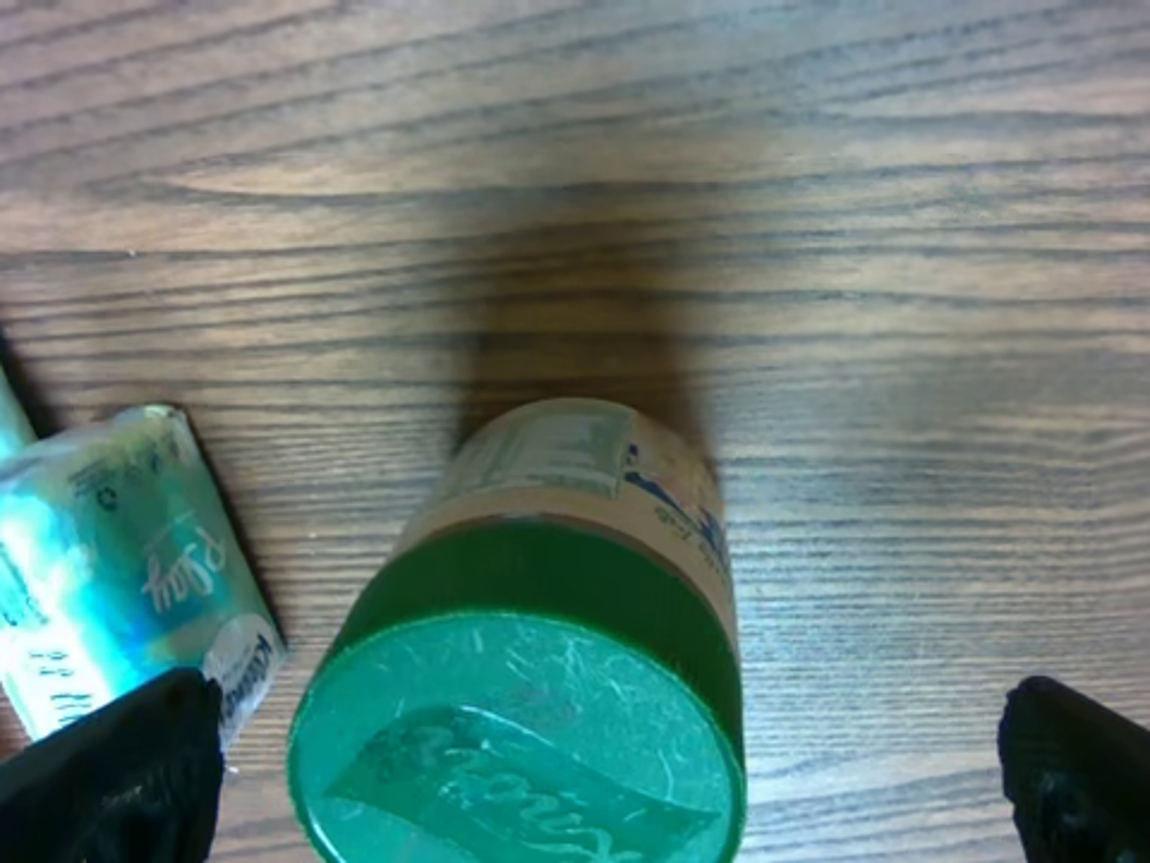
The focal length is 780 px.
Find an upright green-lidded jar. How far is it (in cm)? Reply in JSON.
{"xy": [530, 717], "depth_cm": 10.0}
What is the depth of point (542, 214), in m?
0.162
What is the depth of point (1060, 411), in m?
0.170
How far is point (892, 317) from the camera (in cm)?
16.5
